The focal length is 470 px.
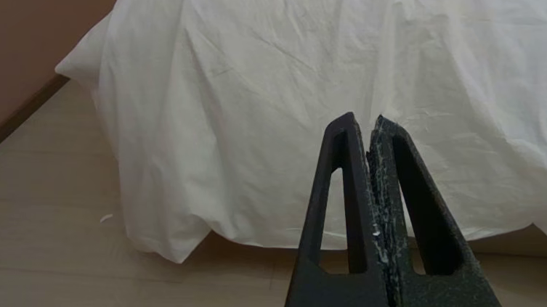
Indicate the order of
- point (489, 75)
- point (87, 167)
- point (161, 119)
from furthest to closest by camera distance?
point (87, 167)
point (161, 119)
point (489, 75)

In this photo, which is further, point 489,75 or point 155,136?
point 155,136

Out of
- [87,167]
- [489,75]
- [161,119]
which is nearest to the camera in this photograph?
[489,75]

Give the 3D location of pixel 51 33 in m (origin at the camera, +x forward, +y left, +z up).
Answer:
(1.629, 0.711, 0.392)

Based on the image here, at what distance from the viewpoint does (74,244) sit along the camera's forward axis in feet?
3.563

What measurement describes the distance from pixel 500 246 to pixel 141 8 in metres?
0.807

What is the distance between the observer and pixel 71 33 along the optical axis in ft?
5.623

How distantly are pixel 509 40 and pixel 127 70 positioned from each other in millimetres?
570

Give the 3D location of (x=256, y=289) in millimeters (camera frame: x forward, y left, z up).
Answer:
(940, 32, -268)

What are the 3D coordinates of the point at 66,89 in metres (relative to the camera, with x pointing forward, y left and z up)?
(1.660, 0.678, 0.213)

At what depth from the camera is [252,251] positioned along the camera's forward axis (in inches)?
40.13

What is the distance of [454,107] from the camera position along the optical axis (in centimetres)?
63.1

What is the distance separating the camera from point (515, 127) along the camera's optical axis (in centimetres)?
60.2

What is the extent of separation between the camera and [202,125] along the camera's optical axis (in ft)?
2.420

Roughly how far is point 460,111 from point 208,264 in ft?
2.020

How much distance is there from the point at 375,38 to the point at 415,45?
0.056 meters

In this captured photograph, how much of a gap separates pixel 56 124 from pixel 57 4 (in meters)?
0.436

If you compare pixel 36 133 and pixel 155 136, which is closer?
pixel 155 136

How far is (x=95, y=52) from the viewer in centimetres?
80.2

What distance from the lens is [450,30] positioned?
614 mm

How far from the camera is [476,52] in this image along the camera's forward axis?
1.995 feet

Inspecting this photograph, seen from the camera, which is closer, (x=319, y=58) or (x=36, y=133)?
(x=319, y=58)

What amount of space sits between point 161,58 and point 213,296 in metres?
0.471
